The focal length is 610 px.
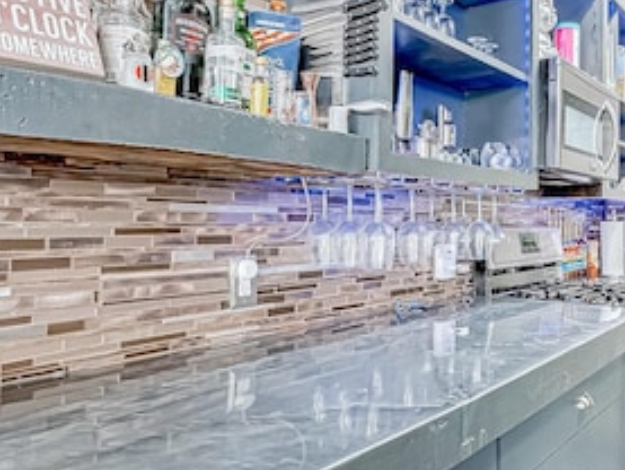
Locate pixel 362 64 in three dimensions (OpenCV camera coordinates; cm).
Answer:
(13, -40, 146)

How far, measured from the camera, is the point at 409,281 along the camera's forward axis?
210cm

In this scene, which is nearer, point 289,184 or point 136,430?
point 136,430

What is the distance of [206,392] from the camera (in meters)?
1.13

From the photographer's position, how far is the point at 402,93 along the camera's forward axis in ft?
5.85

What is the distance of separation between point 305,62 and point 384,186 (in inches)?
19.0

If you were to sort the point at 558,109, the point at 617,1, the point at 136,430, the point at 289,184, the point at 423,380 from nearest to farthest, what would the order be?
1. the point at 136,430
2. the point at 423,380
3. the point at 289,184
4. the point at 558,109
5. the point at 617,1

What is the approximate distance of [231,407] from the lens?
103cm

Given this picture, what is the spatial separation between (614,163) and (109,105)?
235 cm

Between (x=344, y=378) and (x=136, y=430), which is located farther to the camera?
(x=344, y=378)

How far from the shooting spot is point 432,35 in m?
1.64

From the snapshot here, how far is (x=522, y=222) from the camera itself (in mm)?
2798

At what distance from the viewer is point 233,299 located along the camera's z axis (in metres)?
1.54

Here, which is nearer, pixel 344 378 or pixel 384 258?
pixel 344 378

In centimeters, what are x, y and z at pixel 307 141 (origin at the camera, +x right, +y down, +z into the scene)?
(0, -18, 119)

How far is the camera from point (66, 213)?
1.27 meters

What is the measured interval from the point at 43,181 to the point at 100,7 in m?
0.33

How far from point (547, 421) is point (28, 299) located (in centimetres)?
107

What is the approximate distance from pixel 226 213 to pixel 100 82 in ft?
1.90

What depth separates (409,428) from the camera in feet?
2.85

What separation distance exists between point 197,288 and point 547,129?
4.45 ft

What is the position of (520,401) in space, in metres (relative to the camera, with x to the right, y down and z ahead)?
(0.41, 0.32, 1.13)

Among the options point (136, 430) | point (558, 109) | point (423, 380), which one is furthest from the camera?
point (558, 109)
